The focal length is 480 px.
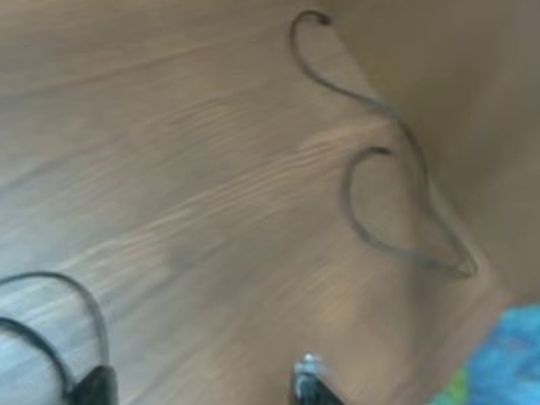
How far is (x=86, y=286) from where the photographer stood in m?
0.52

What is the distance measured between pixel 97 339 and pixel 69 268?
8.6cm

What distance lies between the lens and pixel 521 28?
744 mm

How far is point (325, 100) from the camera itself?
33.53 inches

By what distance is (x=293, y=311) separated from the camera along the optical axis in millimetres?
656

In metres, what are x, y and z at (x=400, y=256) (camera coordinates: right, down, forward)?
(0.209, 0.089, 0.804)

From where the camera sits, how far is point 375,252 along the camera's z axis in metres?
0.78

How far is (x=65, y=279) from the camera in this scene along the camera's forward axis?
0.51 metres

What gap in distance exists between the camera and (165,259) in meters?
0.58

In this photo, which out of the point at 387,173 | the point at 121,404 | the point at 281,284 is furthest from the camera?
the point at 387,173

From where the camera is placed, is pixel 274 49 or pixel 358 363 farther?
pixel 274 49

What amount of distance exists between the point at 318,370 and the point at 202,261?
21.5 centimetres

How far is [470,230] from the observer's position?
0.92 meters

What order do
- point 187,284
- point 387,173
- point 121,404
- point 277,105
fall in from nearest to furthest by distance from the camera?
point 121,404 → point 187,284 → point 277,105 → point 387,173

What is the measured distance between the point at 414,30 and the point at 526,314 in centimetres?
55.2

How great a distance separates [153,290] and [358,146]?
17.94 inches

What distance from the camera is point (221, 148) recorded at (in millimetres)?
695

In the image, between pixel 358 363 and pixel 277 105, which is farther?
pixel 277 105

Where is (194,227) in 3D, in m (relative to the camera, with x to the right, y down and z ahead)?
(-0.100, 0.033, 0.622)

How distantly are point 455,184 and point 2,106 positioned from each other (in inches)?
29.46

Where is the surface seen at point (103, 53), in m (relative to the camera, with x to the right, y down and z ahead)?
(-0.232, -0.207, 0.650)

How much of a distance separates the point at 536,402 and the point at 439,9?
2.527 ft
